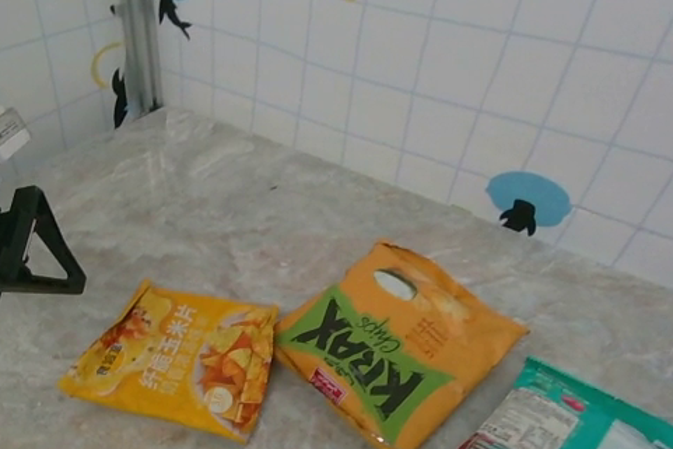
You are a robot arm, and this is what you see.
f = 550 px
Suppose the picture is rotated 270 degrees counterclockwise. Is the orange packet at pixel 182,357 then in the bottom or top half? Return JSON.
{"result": "top"}
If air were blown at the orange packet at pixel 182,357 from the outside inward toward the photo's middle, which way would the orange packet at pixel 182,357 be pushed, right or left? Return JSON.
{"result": "right"}
